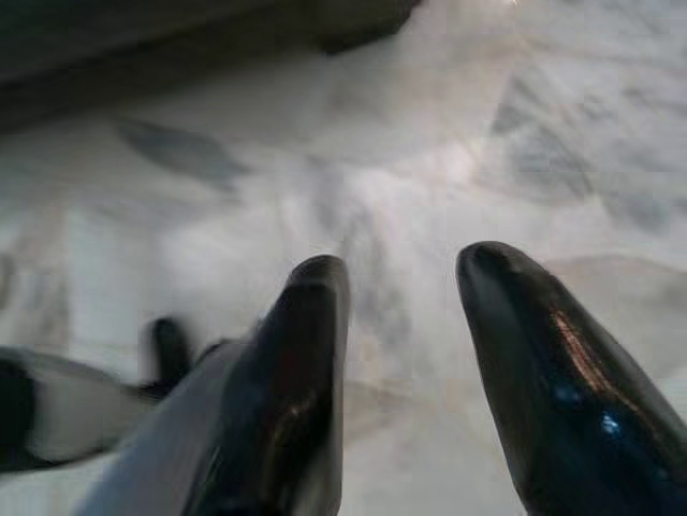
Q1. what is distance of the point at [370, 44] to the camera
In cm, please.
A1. The camera is 75.7 centimeters from the point at [370, 44].

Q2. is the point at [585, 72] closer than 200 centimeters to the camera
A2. yes

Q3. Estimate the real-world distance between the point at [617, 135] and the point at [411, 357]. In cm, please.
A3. About 48.0 centimeters apart.

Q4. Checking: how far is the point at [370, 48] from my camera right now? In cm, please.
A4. It's roughly 75.7 centimeters from the lens.

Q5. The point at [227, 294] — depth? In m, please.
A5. Roughly 0.655 meters.

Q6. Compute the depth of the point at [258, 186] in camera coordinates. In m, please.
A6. Estimated at 0.694 meters.

